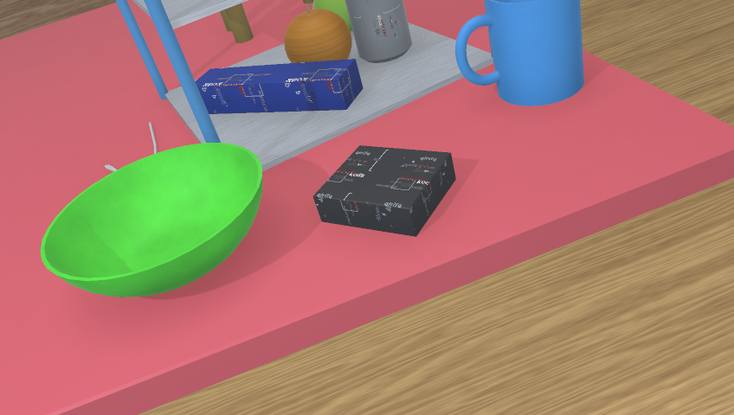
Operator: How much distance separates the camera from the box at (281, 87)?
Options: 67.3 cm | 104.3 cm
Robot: 67.3 cm
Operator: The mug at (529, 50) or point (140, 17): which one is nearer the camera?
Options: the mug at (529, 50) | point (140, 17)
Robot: the mug at (529, 50)
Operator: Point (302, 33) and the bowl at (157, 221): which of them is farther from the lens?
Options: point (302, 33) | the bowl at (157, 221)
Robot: point (302, 33)
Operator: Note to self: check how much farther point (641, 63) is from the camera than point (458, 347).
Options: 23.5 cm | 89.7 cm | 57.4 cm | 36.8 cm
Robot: 89.7 cm
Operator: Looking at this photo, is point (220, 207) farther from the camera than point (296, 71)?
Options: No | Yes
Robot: No
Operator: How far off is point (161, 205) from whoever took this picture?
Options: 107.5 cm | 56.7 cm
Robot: 56.7 cm
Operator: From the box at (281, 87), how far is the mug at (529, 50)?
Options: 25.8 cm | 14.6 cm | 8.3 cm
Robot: 25.8 cm
